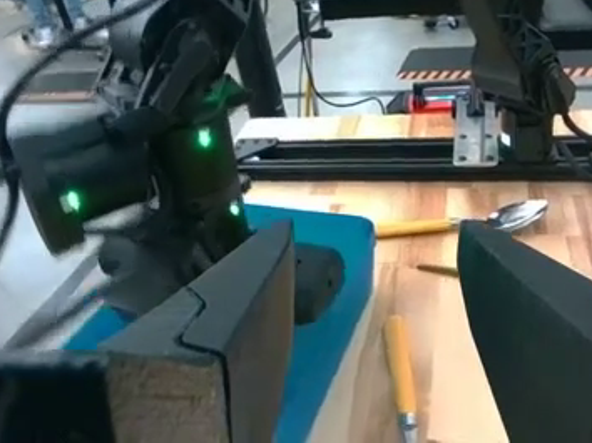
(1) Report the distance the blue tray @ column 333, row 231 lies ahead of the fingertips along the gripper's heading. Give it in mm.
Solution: approx. 343 mm
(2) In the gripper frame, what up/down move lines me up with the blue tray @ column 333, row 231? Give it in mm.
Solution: 186 mm down
